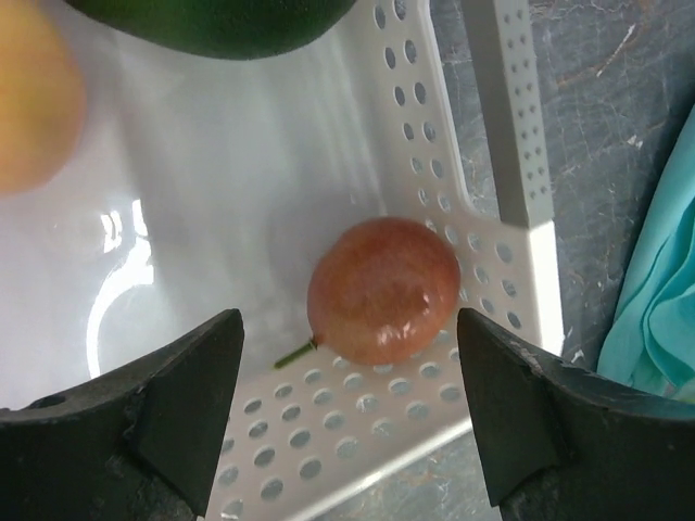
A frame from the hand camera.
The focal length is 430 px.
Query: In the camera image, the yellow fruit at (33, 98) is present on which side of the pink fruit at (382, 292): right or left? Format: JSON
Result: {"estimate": "left"}
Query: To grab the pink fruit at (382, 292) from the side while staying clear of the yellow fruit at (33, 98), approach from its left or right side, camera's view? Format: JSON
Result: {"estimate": "right"}
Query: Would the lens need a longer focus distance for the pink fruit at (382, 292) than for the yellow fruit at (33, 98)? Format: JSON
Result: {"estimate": "yes"}
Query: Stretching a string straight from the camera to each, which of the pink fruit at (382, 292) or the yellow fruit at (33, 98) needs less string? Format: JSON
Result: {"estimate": "the yellow fruit"}
